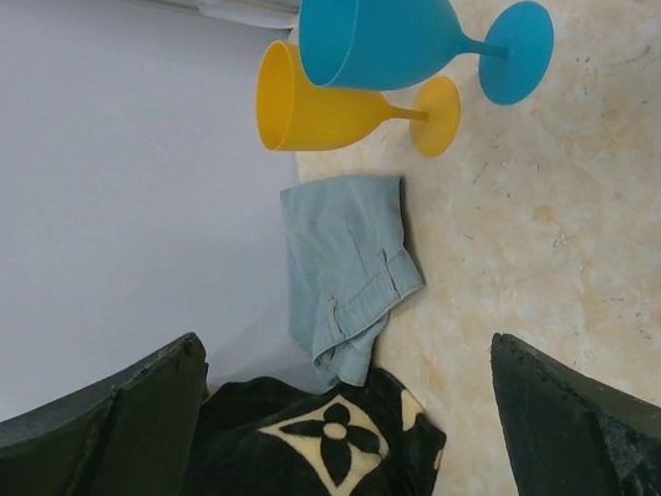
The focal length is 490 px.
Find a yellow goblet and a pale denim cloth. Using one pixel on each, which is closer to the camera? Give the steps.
Yellow goblet: pixel (303, 116), depth ≈ 36.6 cm
Pale denim cloth: pixel (352, 271), depth ≈ 57.6 cm
Depths: 36.6 < 57.6
Closer to the camera: yellow goblet
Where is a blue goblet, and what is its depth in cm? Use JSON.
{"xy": [380, 38], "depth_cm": 28.3}
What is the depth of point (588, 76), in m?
0.326
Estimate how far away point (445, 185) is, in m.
0.462
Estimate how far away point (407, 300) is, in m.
0.527
